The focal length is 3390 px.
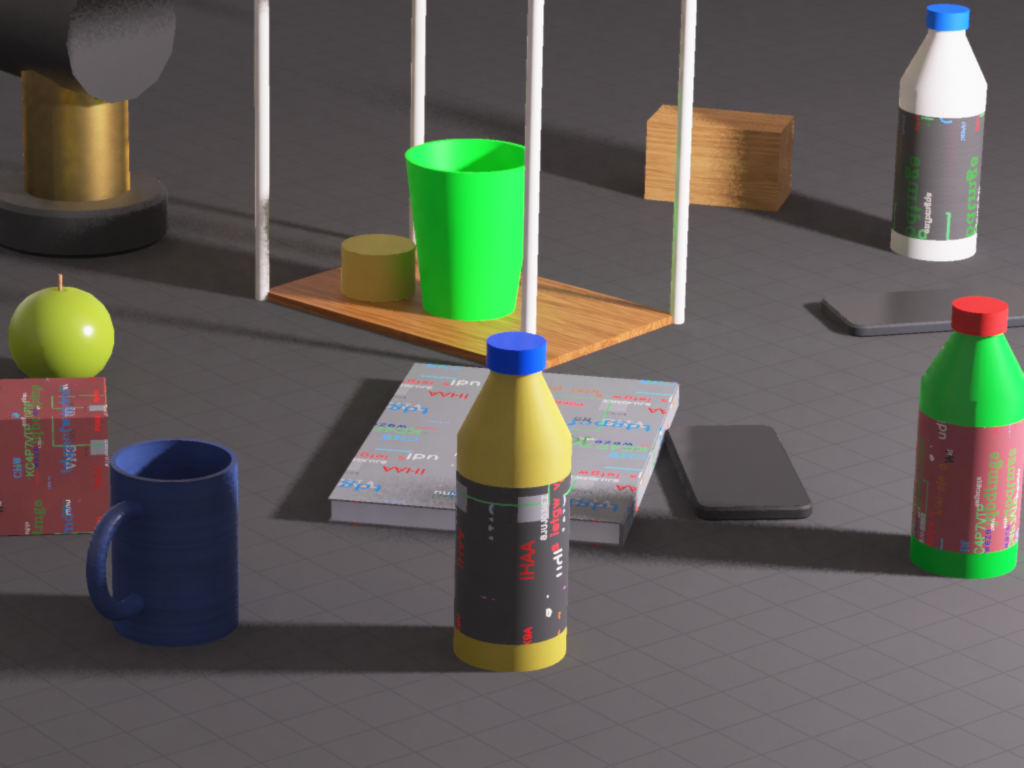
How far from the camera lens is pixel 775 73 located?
2949 mm

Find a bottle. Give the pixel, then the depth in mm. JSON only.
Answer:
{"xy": [939, 143], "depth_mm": 2395}

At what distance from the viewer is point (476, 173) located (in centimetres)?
220.4

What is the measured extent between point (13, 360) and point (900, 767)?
0.771 m

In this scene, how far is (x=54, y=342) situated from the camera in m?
2.090

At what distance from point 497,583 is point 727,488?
284mm

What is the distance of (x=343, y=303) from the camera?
2.281 metres

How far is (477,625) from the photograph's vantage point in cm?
171.8

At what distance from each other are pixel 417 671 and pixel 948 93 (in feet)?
2.724

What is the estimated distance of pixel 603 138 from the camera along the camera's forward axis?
8.950 feet

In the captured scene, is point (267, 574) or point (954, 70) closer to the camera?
point (267, 574)

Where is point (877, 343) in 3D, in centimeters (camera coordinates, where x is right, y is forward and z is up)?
(24.2, 224.1, 2.7)

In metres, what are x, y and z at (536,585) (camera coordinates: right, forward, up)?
(0.012, 1.709, -0.102)

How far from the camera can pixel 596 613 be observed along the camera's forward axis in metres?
1.796

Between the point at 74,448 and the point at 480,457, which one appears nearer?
the point at 480,457

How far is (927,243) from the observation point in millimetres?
2420

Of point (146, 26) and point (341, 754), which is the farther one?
point (146, 26)

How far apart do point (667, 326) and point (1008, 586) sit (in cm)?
47.8
